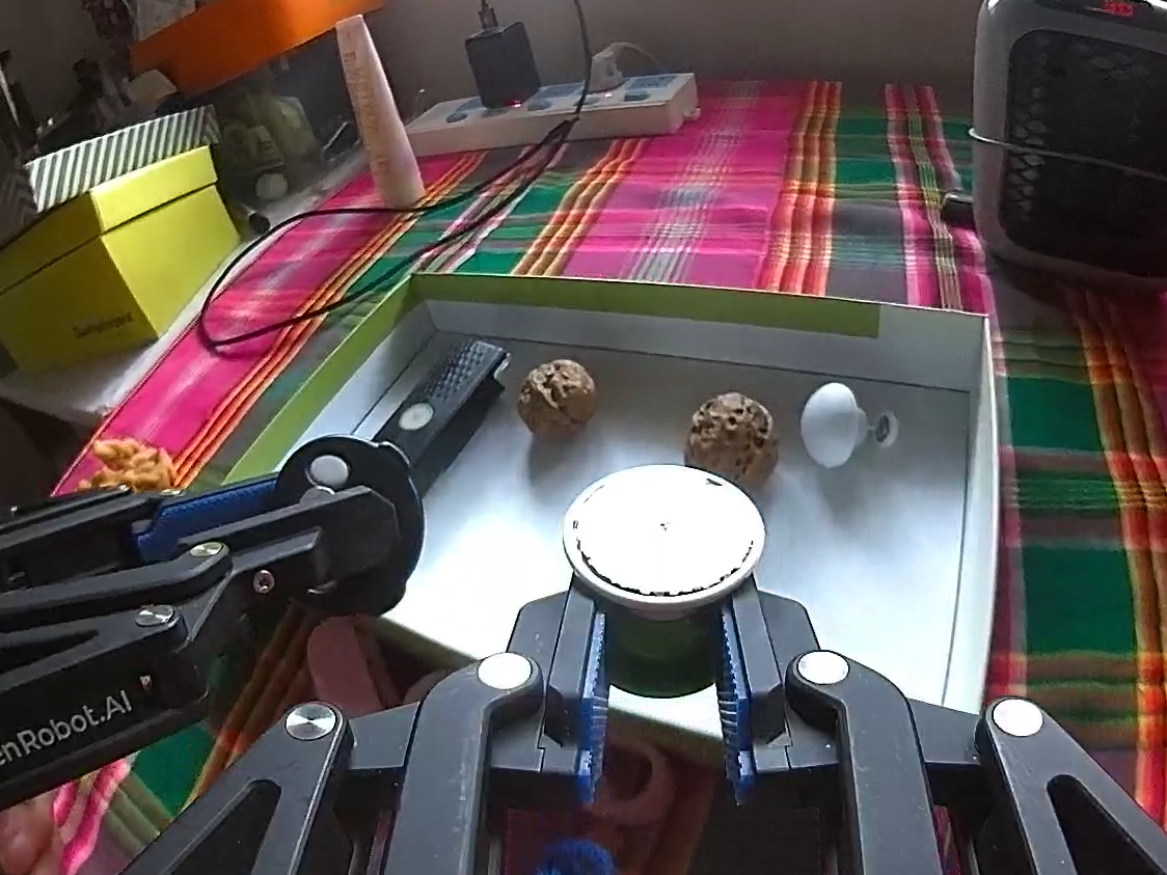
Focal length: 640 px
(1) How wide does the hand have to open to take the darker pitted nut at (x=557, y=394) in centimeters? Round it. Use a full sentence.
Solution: Width-wise, the darker pitted nut at (x=557, y=394) comes in at 3 cm.
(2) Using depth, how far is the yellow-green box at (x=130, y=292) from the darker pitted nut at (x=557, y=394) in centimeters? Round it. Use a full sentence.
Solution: The Euclidean distance from the yellow-green box at (x=130, y=292) to the darker pitted nut at (x=557, y=394) measures 38 cm.
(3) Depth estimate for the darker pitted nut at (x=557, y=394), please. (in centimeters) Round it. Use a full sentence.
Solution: The depth of the darker pitted nut at (x=557, y=394) is 21 cm.
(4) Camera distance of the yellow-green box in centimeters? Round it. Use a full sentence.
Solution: Measured from the camera, the yellow-green box is 35 cm away.
